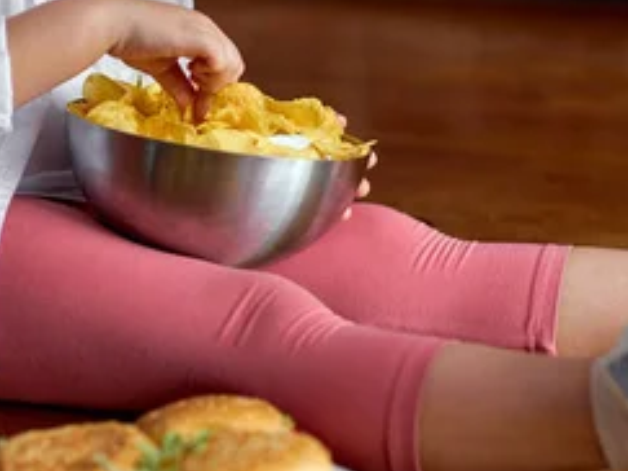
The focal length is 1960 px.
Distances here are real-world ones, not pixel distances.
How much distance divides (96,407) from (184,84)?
0.85 ft

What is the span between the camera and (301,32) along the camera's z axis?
11.0 feet

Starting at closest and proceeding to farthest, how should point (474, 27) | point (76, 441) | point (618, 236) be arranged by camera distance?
point (76, 441) → point (618, 236) → point (474, 27)

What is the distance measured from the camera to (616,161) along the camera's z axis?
2.46 m

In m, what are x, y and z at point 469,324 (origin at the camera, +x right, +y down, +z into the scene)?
(0.12, 0.07, 1.52)

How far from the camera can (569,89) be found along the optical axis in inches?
115

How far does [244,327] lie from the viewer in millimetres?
1368

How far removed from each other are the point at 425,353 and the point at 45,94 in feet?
1.38

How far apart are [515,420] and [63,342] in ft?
1.12

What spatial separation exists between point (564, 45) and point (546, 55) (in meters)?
0.11

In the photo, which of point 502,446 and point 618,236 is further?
point 618,236

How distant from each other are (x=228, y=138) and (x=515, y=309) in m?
0.27

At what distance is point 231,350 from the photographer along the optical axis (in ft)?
4.46

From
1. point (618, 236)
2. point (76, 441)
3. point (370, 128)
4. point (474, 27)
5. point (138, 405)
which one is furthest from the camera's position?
point (474, 27)

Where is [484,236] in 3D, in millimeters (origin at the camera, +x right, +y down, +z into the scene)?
(179, 1, 2079)

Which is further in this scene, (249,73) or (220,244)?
(249,73)

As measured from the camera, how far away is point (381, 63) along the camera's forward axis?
3082 mm

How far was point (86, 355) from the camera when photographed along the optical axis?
1406 millimetres

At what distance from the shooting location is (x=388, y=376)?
131 cm

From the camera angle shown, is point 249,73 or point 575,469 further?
point 249,73

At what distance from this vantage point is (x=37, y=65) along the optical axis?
4.63 feet

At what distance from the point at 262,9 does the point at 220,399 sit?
2380 mm

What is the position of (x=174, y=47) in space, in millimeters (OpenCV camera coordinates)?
(-103, -138, 1446)
